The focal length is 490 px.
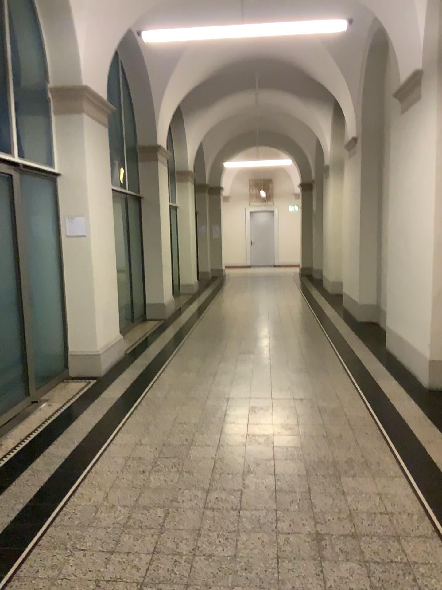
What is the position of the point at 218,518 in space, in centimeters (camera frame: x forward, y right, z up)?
(263, -1, -123)

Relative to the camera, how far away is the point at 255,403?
435cm

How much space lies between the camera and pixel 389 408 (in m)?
4.08

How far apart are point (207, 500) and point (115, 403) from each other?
6.14 ft

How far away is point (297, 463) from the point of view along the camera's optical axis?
126 inches

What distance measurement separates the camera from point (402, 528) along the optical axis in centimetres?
251

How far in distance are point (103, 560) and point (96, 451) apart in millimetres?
1177

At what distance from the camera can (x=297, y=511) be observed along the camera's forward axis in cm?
267

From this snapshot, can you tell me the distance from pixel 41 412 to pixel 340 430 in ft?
8.18

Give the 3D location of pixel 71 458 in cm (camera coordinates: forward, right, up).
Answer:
(337, -102, -117)

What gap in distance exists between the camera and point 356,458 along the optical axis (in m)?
3.25

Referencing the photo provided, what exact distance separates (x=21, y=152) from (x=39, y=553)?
3387 mm

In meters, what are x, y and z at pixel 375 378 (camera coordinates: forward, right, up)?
(4.86, 1.54, -0.89)

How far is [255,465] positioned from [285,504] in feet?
1.58

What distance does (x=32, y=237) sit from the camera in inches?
189

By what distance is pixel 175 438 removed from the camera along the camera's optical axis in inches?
144

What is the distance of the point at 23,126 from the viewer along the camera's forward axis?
14.8 feet
